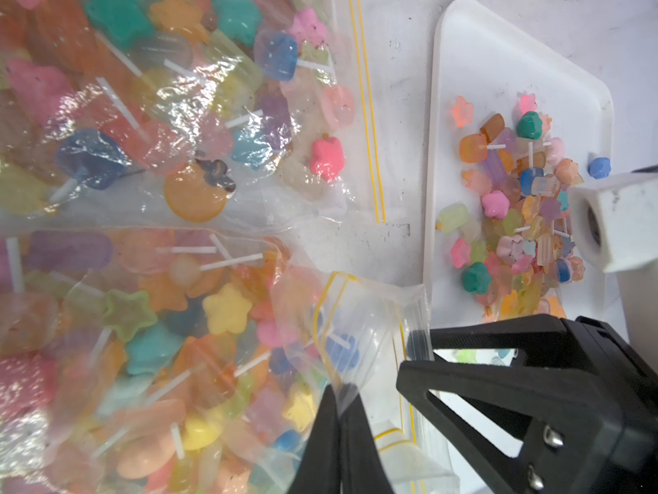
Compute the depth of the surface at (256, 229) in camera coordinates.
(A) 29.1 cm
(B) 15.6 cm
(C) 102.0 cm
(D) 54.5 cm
B
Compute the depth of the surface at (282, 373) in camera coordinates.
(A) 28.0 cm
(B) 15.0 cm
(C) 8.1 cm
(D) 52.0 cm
B
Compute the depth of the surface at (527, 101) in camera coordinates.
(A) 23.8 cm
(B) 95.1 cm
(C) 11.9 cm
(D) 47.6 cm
A
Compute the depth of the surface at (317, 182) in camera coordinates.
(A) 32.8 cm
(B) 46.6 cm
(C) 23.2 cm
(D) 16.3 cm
D
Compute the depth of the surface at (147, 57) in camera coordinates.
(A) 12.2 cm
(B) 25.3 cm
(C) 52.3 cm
A
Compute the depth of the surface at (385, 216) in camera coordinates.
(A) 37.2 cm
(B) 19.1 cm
B
